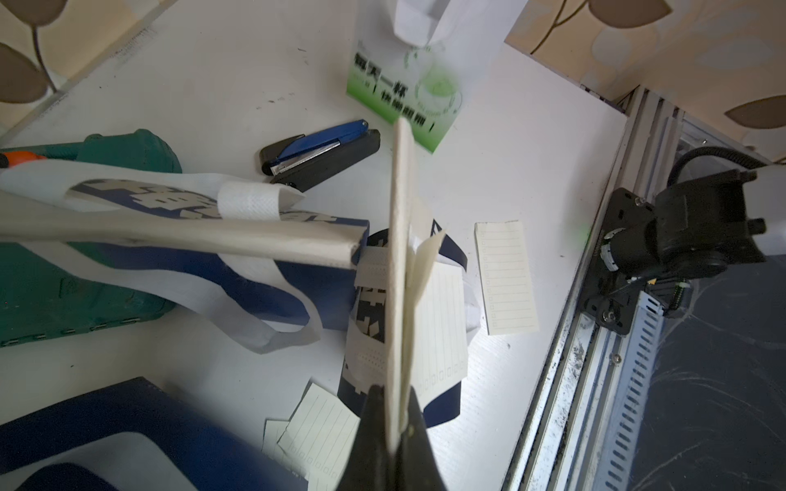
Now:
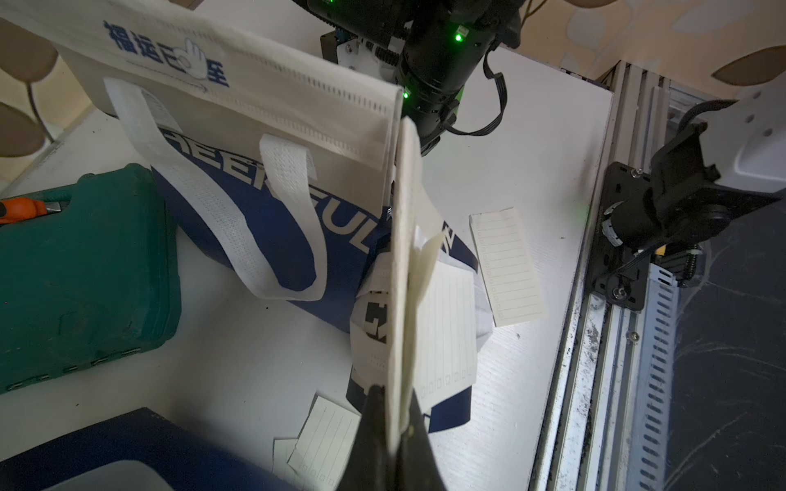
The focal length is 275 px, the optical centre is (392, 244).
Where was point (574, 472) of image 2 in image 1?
[546, 477]
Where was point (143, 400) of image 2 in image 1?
[139, 369]
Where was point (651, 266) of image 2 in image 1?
[641, 294]
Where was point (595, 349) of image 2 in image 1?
[578, 366]
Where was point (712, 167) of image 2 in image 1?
moved
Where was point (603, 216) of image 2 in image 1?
[603, 240]
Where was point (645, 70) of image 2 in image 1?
[662, 98]
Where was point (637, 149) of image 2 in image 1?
[643, 177]
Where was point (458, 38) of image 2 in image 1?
moved
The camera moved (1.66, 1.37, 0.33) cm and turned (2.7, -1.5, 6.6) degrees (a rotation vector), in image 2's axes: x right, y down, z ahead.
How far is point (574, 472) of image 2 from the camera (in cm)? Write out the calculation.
In image 1: (546, 477)
Lens distortion: small, but non-square pixels can throw off triangulation
Estimated depth ≈ 29.0 cm
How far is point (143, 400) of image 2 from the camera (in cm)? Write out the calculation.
In image 1: (139, 369)
Lens distortion: small, but non-square pixels can throw off triangulation
Estimated depth ≈ 28.5 cm
